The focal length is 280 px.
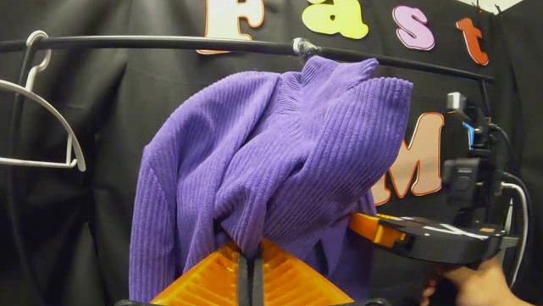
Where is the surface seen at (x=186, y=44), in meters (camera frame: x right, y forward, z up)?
(-0.098, 0.278, 0.141)

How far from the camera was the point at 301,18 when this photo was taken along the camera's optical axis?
2.432 ft

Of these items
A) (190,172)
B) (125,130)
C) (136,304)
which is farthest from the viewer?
(125,130)

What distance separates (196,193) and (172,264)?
0.162 ft

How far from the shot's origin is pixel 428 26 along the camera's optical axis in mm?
823

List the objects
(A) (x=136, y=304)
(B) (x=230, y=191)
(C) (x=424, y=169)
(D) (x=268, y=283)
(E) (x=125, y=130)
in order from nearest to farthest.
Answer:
(A) (x=136, y=304)
(D) (x=268, y=283)
(B) (x=230, y=191)
(E) (x=125, y=130)
(C) (x=424, y=169)

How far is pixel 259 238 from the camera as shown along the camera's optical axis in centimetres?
12.6

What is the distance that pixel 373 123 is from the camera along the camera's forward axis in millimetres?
119

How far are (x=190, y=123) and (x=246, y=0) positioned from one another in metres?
0.778

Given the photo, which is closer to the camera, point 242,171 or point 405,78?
point 242,171

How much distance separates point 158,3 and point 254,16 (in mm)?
327

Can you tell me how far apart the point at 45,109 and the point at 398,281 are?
3.249 ft

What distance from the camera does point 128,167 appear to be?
0.580m

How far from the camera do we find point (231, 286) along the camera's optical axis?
0.102 metres

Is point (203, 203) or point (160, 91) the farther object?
point (160, 91)

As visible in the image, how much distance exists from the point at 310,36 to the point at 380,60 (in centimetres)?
45.1

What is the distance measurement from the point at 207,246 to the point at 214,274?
0.076ft

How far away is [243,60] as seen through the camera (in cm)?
69.4

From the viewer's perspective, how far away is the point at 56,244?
0.423 meters

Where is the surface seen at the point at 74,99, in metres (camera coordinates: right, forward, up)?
(-0.430, 0.468, 0.116)

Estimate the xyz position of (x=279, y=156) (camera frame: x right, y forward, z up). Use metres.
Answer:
(0.004, 0.129, -0.002)

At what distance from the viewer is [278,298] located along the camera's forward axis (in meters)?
0.092

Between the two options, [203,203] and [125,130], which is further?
[125,130]
